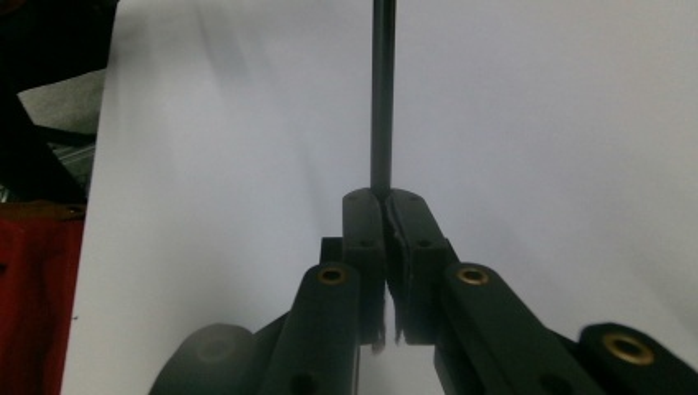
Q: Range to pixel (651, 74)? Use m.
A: approximately 0.233 metres
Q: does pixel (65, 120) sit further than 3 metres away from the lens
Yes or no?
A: no
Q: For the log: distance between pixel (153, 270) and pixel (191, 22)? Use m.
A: approximately 0.265 metres
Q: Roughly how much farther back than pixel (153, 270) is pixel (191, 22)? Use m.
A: approximately 0.150 metres
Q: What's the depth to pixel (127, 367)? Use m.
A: approximately 0.173 metres
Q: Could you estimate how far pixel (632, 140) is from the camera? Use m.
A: approximately 0.207 metres
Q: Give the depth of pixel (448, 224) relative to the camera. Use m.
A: approximately 0.192 metres
